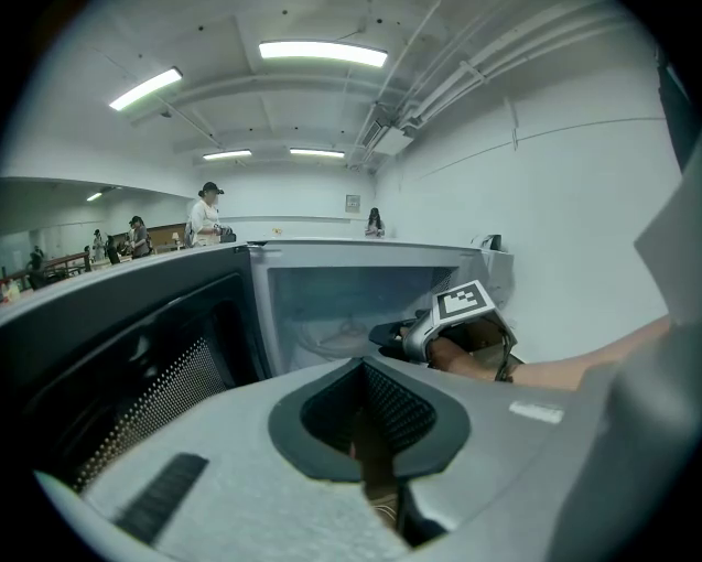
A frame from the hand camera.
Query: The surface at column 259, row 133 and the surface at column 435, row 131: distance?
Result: About 3.89 m apart.
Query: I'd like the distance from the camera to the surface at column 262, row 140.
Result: About 3.04 m from the camera.
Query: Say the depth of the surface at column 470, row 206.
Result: The camera is 1.72 m from the surface at column 470, row 206.
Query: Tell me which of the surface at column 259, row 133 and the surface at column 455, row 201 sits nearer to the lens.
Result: That would be the surface at column 455, row 201.
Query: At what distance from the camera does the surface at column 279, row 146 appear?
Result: Approximately 3.42 m.
